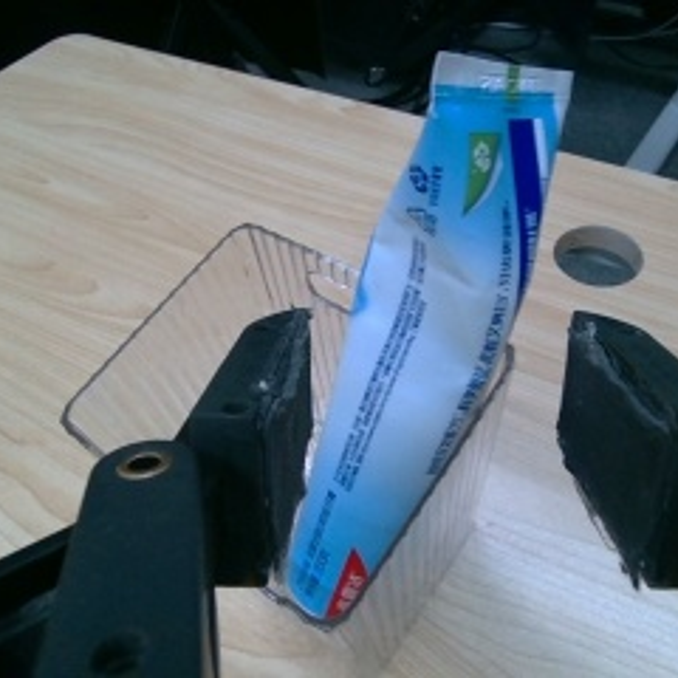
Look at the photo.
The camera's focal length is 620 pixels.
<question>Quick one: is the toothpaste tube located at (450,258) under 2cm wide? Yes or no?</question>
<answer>No.</answer>
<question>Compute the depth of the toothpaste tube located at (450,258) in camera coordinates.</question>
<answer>13.9cm.</answer>
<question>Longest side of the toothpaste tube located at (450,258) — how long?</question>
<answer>13.4cm.</answer>
